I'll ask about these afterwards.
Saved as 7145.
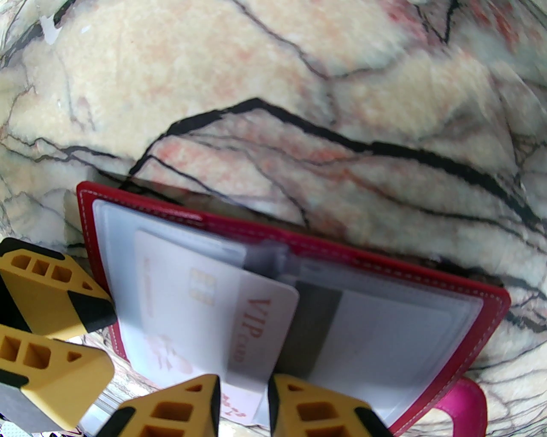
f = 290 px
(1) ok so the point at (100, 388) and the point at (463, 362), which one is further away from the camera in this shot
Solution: point at (100, 388)
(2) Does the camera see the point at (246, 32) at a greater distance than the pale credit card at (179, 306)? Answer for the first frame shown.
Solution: No.
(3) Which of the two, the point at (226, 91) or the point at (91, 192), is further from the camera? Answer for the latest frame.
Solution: point at (91, 192)
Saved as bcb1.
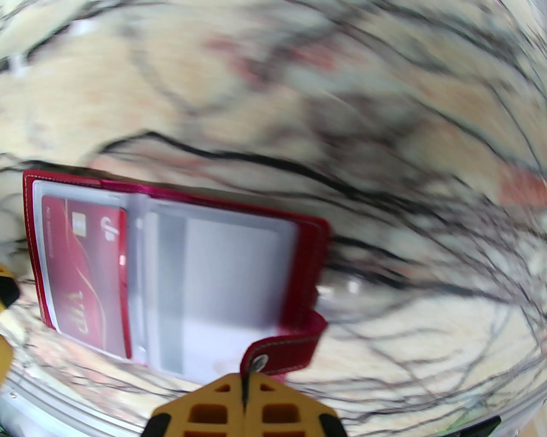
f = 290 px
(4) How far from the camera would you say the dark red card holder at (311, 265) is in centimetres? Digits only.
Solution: 11.6
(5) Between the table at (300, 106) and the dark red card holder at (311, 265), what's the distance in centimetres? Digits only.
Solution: 6.4
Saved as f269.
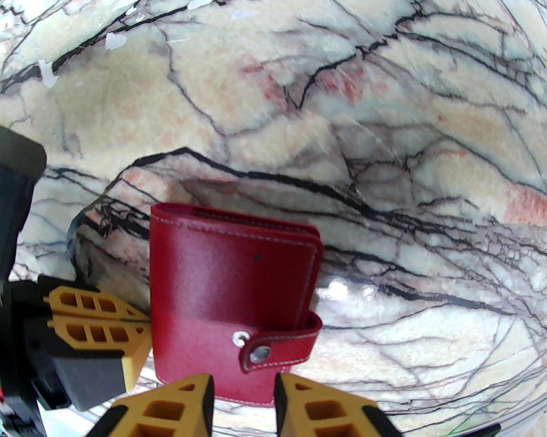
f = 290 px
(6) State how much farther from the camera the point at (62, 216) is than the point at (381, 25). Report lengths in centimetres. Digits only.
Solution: 5.3
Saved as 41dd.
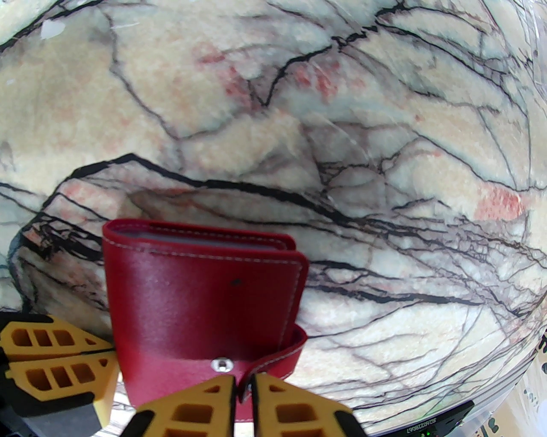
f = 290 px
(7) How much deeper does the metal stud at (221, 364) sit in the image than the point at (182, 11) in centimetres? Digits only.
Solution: 2.1
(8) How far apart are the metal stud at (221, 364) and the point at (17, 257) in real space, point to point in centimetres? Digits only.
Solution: 11.6
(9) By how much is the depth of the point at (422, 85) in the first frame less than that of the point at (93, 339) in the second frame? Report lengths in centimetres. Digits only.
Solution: 8.9
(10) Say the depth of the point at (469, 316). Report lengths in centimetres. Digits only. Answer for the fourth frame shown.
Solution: 14.3
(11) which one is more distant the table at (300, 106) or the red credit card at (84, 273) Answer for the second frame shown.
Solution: red credit card
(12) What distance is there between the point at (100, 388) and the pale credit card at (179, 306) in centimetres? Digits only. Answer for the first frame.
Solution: 5.1
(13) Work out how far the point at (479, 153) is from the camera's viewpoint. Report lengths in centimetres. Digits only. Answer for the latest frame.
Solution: 10.8
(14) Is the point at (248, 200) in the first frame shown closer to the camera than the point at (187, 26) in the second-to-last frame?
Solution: Yes.
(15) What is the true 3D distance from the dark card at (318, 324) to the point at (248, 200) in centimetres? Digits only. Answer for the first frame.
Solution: 4.1
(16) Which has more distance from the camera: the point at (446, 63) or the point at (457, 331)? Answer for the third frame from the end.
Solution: point at (457, 331)
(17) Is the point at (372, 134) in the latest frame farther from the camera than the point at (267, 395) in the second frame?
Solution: Yes.
